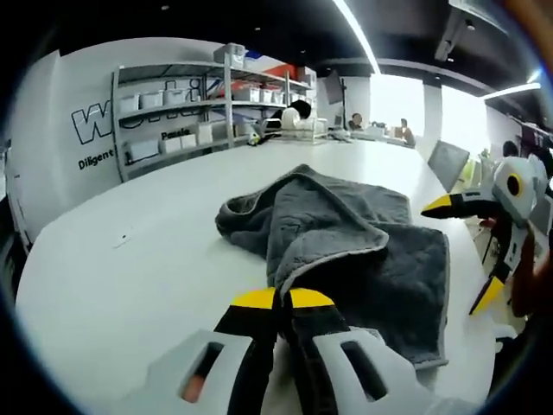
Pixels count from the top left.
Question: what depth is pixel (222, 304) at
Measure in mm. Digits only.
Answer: 163

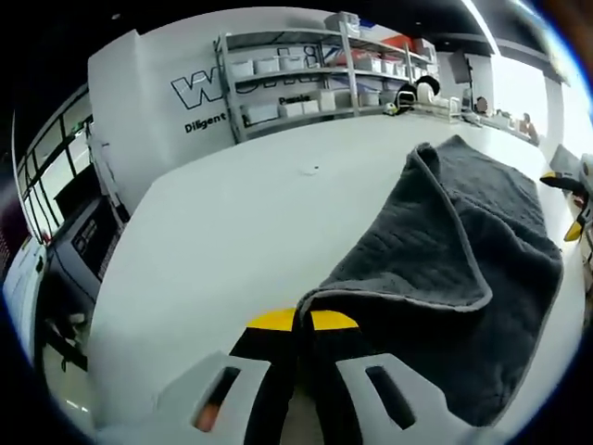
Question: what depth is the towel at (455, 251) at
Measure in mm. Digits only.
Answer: 142

